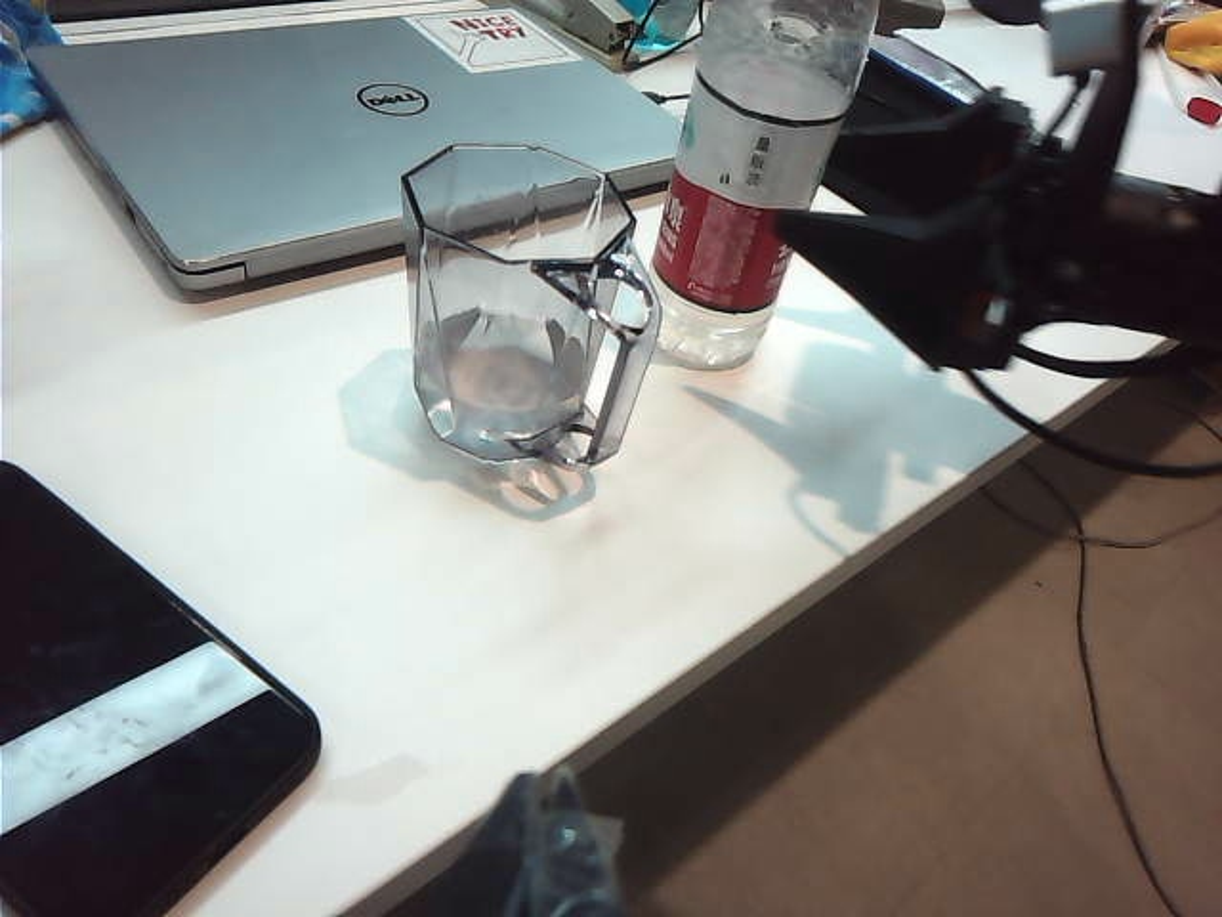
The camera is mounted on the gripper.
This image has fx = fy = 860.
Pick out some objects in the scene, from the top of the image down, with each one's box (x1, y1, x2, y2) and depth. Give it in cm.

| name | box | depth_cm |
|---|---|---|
| silver Dell laptop | [29, 10, 680, 290] | 44.5 |
| clear glass mug | [403, 145, 661, 464] | 29.2 |
| black smartphone | [0, 462, 321, 917] | 24.3 |

